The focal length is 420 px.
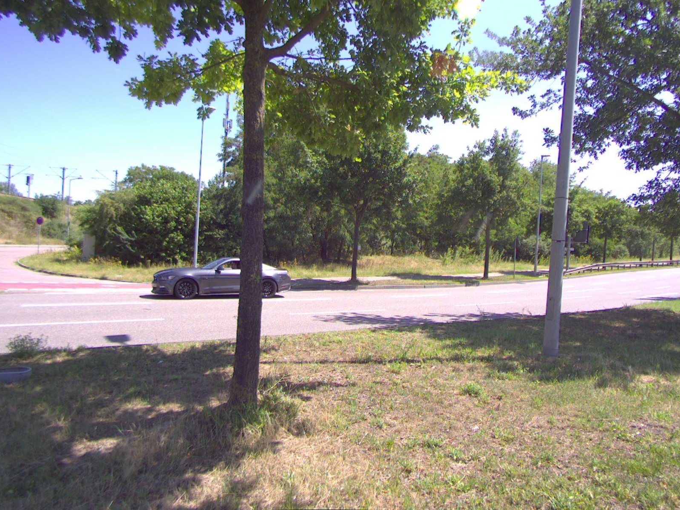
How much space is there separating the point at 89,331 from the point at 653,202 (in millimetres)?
13552

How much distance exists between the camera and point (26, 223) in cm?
5218

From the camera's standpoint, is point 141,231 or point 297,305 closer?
point 297,305

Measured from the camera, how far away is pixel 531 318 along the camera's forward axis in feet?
30.8

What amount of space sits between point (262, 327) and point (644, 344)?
655 cm

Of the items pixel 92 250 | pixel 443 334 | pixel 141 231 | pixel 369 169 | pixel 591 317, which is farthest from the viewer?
pixel 92 250

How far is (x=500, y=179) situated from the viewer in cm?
2692

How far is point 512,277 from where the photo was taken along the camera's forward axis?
27.6 m

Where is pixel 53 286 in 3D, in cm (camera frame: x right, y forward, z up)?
(-1037, 1481, -111)

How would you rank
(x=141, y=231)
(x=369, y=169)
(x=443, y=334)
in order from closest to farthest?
(x=443, y=334) → (x=369, y=169) → (x=141, y=231)

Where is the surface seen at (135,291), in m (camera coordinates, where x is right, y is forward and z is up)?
(-7.02, 14.14, -1.20)

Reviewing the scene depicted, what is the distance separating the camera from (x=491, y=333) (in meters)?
7.16

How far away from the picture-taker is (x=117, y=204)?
2619 cm

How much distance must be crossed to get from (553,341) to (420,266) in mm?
24887

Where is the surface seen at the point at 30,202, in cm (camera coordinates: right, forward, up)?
(-4214, 5568, 687)

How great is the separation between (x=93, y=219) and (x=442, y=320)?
1067 inches

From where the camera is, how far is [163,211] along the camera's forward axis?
25233 millimetres

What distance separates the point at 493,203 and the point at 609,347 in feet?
65.8

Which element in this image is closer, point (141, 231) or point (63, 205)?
point (141, 231)

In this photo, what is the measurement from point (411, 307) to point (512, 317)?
3137 millimetres

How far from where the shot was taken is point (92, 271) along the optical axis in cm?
2160

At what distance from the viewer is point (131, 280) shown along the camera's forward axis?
19545 mm

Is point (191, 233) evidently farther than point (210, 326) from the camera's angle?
Yes
